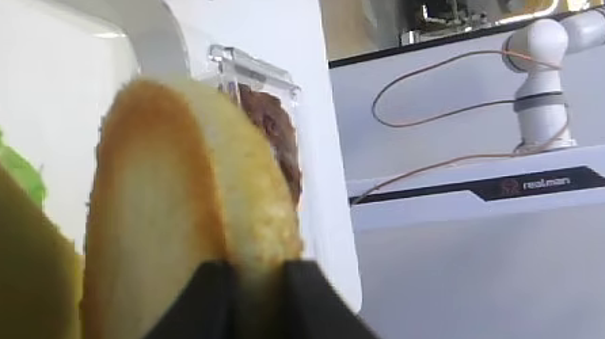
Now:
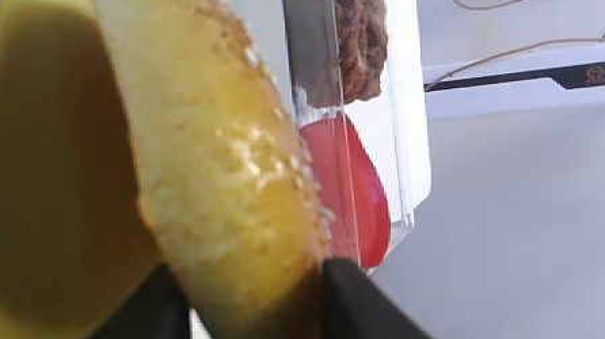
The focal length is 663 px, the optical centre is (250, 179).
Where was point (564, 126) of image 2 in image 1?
[488, 234]
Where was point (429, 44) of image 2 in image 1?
[357, 158]
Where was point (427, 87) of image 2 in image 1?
[355, 200]
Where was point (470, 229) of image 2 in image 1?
[408, 337]
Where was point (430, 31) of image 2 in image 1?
[357, 147]
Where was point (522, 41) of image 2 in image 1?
[442, 155]
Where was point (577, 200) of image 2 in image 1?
[506, 305]
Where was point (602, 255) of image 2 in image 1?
out of view
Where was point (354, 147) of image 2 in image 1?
hidden
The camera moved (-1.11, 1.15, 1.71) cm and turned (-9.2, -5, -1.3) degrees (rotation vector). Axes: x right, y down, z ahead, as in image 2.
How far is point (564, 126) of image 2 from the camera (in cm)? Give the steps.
Same point in image 1: (488, 234)
Lens distortion: small
With the camera's turn undone = (488, 234) rotated by (9.2, 5, 1.3) degrees = (555, 134)
Parallax in x = 555 - 564 = -9 px, too small to triangulate
Estimated depth ~ 151.2 cm
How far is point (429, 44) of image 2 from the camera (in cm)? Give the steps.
Same point in image 1: (357, 158)
Lens distortion: small
With the camera's turn undone = (357, 158) rotated by (9.2, 5, 1.3) degrees = (422, 52)
Parallax in y = 52 - 44 = 8 px, too small to triangulate
Estimated depth ~ 142.1 cm
